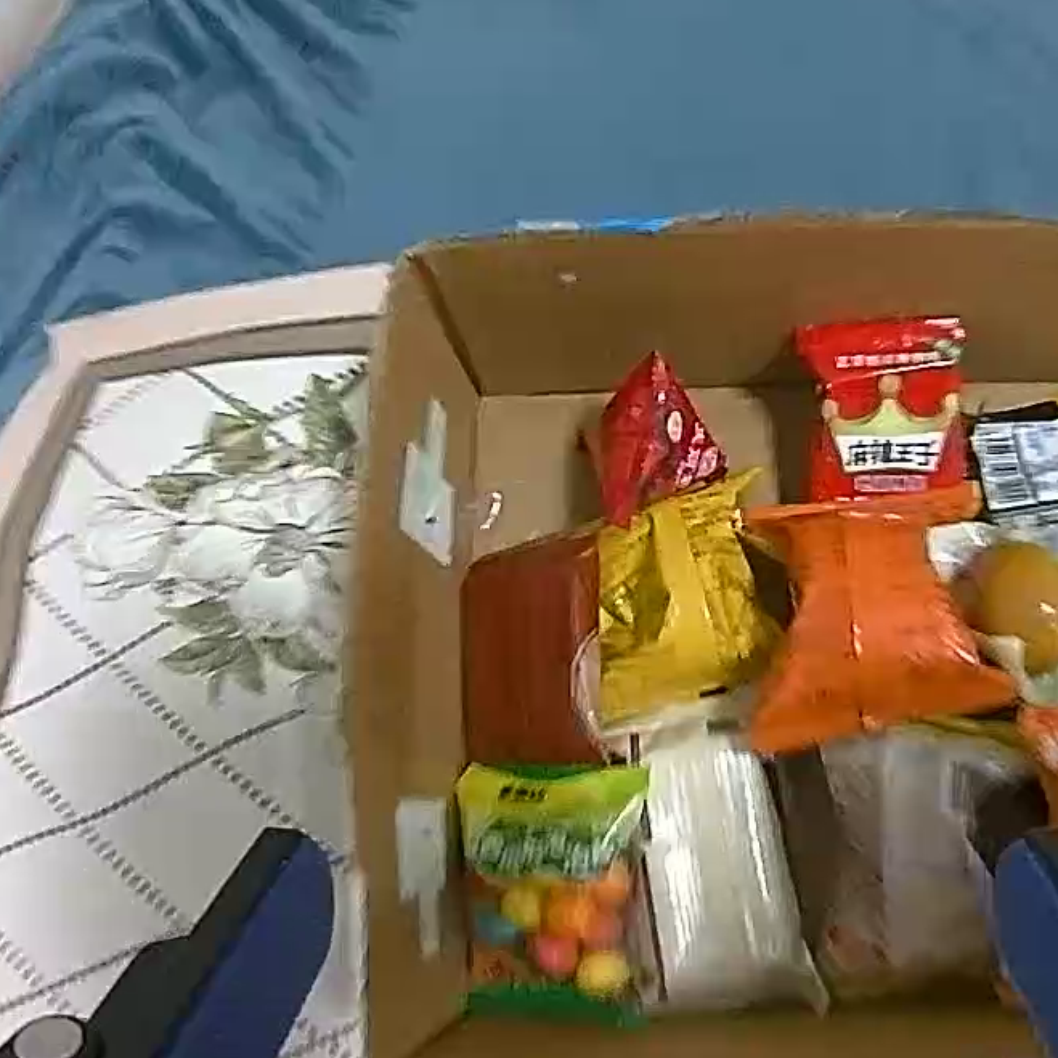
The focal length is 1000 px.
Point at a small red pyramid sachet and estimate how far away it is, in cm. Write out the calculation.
Location: (654, 442)
Edges: (615, 388), (669, 496)
Span in the image = sqrt((669 - 615)**2 + (496 - 388)**2) = 121 px
Real span ~ 4.0 cm
Distance from the camera = focal length * real span / span in the image = 1000 * 4.0 / 121 = 33.1 cm
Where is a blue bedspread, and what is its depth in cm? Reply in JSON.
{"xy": [734, 24], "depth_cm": 79.6}
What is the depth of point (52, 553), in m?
0.349
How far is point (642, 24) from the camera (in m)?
0.790
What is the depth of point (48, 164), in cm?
65.2
